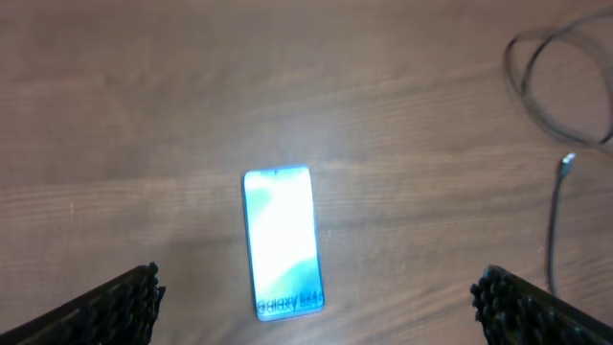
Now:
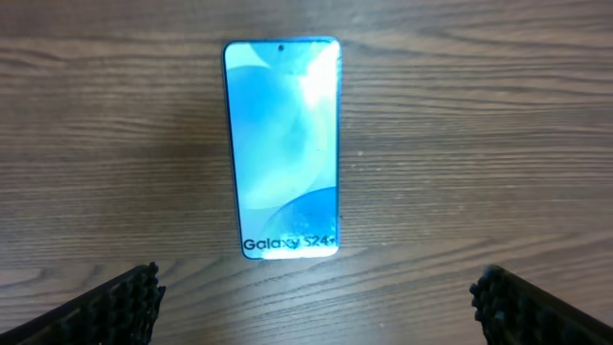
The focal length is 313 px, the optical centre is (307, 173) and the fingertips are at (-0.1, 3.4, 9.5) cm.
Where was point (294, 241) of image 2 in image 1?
[293, 298]
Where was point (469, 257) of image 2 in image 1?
[421, 303]
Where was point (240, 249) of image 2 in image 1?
[254, 312]
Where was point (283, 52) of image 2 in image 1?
[277, 174]
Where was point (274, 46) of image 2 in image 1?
[272, 171]
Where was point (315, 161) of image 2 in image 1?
[302, 241]
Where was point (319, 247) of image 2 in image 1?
[311, 302]
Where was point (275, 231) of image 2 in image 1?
[279, 293]
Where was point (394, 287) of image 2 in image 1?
[372, 336]
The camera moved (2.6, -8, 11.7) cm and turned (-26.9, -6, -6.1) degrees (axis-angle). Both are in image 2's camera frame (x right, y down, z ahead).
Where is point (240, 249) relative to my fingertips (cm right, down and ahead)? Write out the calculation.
Same point in image 1: (254, 312)
Lens distortion: small
Without the rotation = (254, 312) rotated by (26.9, 6, 6.1) degrees = (285, 152)
Parallax in y = 152 - 249 = -97 px
Pixels from centre = 152 - 173 = -21 px
Depth = (focal length * move down - pixels from centre * move ahead) / parallax = (313 * (-8) - (-21) * 11.7) / (-97) = (-2504 - (-245.7)) / (-97) = -2258.3 / (-97) = 23.3 cm
Right of the camera = (x - centre x) * depth / focal length = (240 - 307) * 23.3 / 313 = -5.0 cm
Down from the camera = (y - centre y) * depth / focal length = (249 - 173) * 23.3 / 313 = 5.7 cm
Offset = (right, down, depth) - fingertips = (-5.0, 5.7, 23.3) - (-0.1, 3.4, 9.5) = (-4.9, 2.3, 13.8) cm
Would closing now pinch that exact spot? no
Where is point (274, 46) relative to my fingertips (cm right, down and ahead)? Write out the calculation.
Same point in image 1: (272, 171)
Lens distortion: small
Without the rotation = (272, 171) rotated by (26.9, 6, 6.1) degrees = (312, 10)
Parallax in x = 312 - 274 = 38 px
Pixels from centre = 312 - 307 = 5 px
Depth = (focal length * move right - pixels from centre * move ahead) / parallax = (313 * 2.6 - 5 * 11.7) / 38 = (813.8 - 58.5) / 38 = 755.3 / 38 = 19.9 cm
Right of the camera = (x - centre x) * depth / focal length = (274 - 307) * 19.9 / 313 = -2.1 cm
Down from the camera = (y - centre y) * depth / focal length = (46 - 173) * 19.9 / 313 = -8.1 cm
Offset = (right, down, depth) - fingertips = (-2.1, -8.1, 19.9) - (-0.1, 3.4, 9.5) = (-2.0, -11.5, 10.4) cm
Would closing now pinch that exact spot? no
